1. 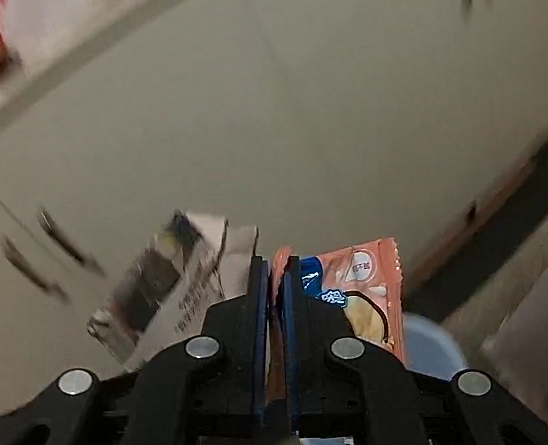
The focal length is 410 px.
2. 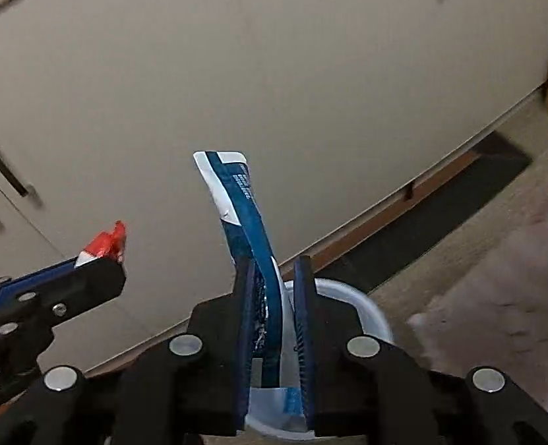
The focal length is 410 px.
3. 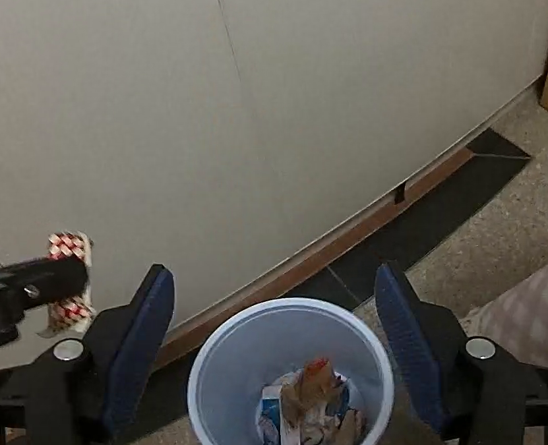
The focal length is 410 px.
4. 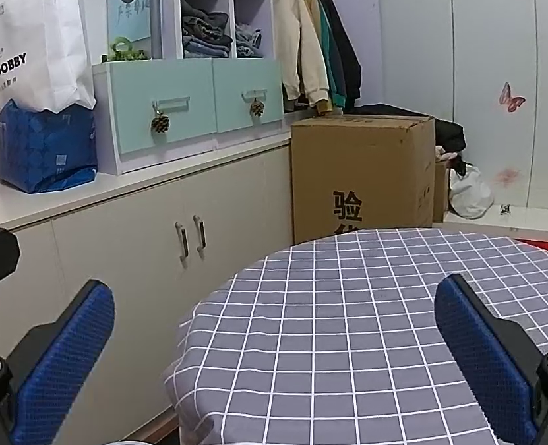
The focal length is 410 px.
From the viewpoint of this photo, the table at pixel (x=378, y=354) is 41.1 centimeters away.
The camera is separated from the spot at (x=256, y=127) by 142.5 centimeters.
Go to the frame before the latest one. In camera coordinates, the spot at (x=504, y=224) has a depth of 81.0 centimeters.
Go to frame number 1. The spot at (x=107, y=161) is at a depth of 44.6 centimeters.
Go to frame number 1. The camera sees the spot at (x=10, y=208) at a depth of 41.7 centimeters.
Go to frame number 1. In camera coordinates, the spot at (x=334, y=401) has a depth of 6.8 centimeters.
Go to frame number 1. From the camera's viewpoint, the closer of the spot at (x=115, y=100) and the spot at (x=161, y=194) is the spot at (x=115, y=100).
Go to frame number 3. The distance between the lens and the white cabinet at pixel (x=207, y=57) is 41.0 centimeters.
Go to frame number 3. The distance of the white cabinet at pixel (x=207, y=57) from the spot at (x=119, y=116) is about 11.5 centimeters.
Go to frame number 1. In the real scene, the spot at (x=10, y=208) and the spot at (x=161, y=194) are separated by 19.6 centimeters, point to point.
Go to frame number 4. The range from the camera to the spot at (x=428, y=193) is 139.8 centimeters.
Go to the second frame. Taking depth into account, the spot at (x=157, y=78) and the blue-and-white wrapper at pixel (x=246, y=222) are 38.4 centimeters apart.
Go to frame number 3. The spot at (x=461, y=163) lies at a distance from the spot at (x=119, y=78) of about 83.8 centimeters.
